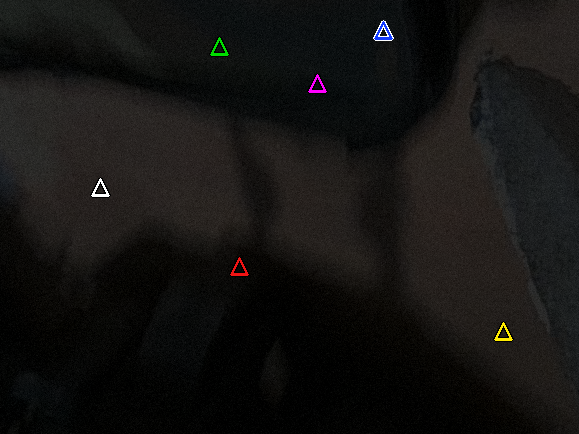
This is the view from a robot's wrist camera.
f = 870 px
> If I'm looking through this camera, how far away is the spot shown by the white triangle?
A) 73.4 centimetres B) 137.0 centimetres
A)
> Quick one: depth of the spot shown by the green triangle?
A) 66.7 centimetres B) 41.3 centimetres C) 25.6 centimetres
C)
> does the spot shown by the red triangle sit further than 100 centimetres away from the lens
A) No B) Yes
A)
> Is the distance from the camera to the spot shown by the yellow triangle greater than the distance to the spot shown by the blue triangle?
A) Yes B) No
A)
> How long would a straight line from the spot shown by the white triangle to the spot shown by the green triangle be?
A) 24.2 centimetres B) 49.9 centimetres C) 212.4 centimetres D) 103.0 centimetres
B)
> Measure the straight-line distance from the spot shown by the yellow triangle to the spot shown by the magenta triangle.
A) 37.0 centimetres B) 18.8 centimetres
A)
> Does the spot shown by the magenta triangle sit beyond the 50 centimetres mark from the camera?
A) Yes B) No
B)
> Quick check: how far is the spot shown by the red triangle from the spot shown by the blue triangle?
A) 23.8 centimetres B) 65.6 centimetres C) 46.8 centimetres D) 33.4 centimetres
C)
